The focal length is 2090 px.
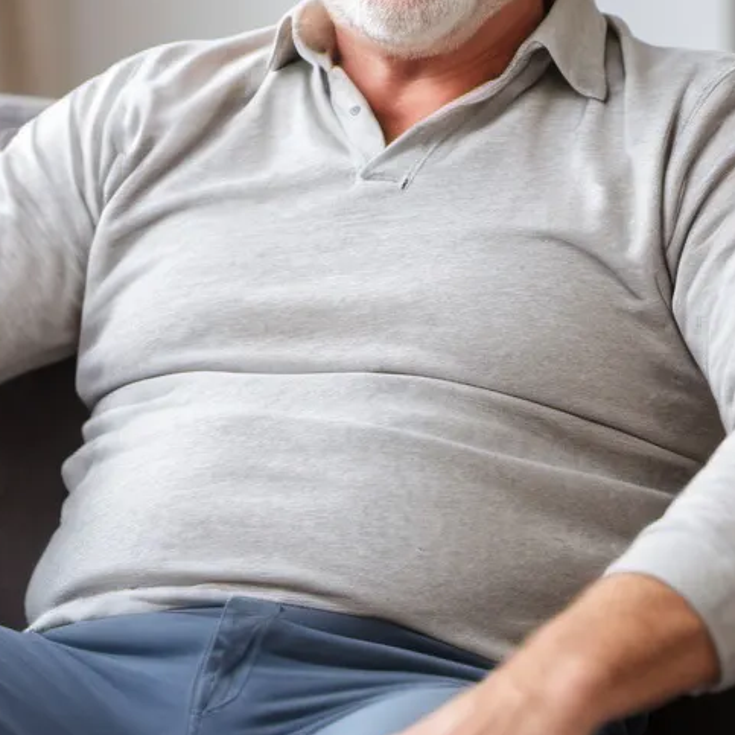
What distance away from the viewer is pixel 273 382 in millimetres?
1457

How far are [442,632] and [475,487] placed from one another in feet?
0.32

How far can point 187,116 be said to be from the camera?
160 cm

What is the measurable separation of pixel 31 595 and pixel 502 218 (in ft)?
1.43

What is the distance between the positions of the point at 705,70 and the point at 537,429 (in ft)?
0.98

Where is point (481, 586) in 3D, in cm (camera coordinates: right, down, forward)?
(7, 14, 137)

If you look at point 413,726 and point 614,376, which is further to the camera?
point 614,376

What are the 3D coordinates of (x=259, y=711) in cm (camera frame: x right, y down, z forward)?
(-7, 21, 128)

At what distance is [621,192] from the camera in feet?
4.81

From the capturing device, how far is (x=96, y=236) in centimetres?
159

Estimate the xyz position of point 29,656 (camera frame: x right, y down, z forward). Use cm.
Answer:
(-22, 19, 134)

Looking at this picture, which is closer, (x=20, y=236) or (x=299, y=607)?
(x=299, y=607)

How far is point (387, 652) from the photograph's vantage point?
52.1 inches

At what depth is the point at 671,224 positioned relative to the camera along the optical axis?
1445 millimetres

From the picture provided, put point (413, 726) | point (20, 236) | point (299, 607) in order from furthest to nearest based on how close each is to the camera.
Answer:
point (20, 236) → point (299, 607) → point (413, 726)

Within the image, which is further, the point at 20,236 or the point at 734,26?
the point at 734,26

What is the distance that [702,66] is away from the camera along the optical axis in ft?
4.98

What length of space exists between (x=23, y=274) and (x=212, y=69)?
229 mm

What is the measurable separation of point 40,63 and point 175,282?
2.29 m

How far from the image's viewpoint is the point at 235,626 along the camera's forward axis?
51.5 inches

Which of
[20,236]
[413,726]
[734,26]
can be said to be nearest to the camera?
[413,726]

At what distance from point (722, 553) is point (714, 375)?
0.74 ft

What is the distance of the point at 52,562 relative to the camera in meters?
1.50
